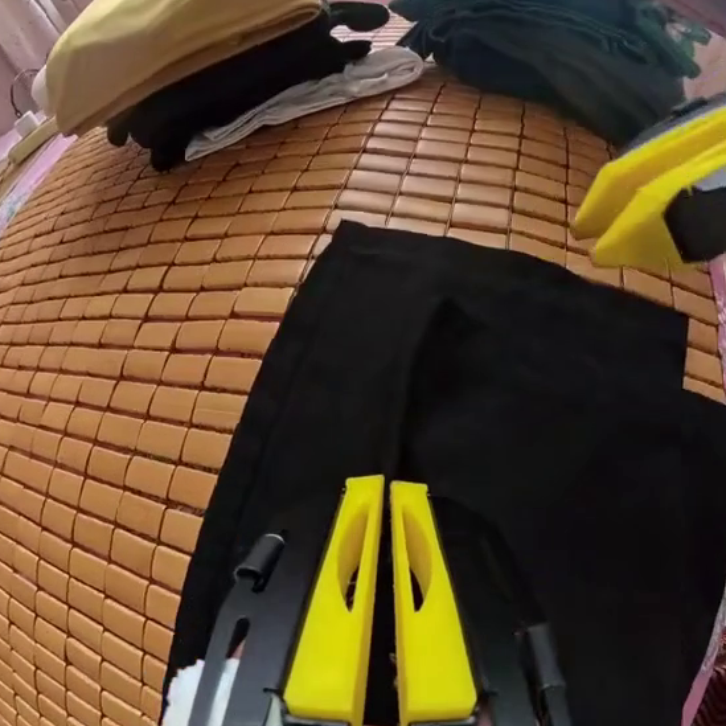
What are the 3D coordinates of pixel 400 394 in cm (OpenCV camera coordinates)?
(2.1, 1.8, 21.2)

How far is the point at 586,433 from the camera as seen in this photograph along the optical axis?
18.9 centimetres

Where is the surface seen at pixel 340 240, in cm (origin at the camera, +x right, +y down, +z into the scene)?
(-1.7, -9.2, 27.8)

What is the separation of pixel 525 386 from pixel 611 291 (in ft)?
0.337

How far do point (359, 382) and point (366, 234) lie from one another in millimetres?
120

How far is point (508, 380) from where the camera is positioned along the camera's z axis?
0.208 m

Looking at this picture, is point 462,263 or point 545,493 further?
point 462,263

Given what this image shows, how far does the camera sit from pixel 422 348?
8.72 inches

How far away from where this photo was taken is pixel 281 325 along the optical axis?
0.252 m

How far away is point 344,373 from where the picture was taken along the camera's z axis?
0.227m

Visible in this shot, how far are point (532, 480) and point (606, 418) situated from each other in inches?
2.43

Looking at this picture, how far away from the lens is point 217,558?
193 millimetres

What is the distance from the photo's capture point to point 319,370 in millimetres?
232

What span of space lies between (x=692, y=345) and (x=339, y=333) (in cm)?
24.3

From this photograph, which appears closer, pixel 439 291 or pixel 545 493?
pixel 545 493

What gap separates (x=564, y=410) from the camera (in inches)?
7.65

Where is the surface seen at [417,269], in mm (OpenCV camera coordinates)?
(35, -64, 253)

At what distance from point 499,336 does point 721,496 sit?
0.579ft

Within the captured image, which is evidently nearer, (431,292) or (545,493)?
(545,493)

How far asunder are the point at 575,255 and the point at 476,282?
0.268ft

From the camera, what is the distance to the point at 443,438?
0.198 metres
